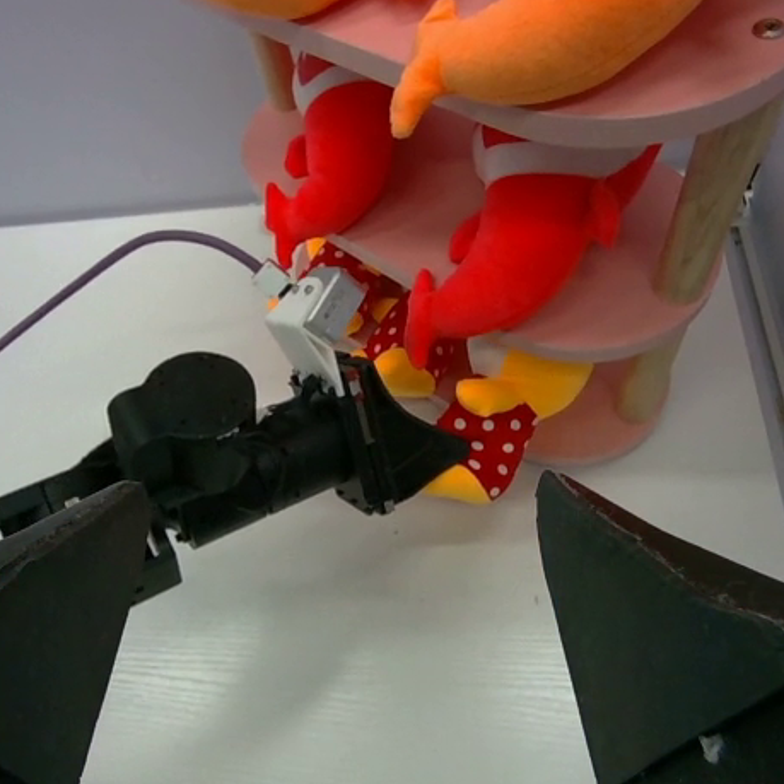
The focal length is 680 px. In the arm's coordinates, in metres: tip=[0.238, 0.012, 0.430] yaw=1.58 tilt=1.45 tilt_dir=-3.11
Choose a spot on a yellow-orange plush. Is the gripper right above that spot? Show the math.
Yellow-orange plush: pixel (537, 46)
Going straight down, the gripper lands at: (463, 732)
Error right in the picture ≈ 0.068 m
Error up in the picture ≈ 0.174 m
Picture right, in the arm's axes = (cos(yaw), sin(yaw)) = (cos(1.58), sin(1.58)) = (-0.009, 1.000)
Picture up, in the arm's axes = (-sin(yaw), cos(yaw)) = (-1.000, -0.009)
Move = error right · picture right + error up · picture up = 0.068 · (-0.009, 1.000) + 0.174 · (-1.000, -0.009) = (-0.175, 0.066) m
Goal = tip + move = (0.238, 0.012) + (-0.175, 0.066) = (0.063, 0.078) m
Length of the move = √((-0.175)² + 0.066²) = 0.187 m
Lined up (within 0.02 m)? 0.187 ≥ 0.02, so no
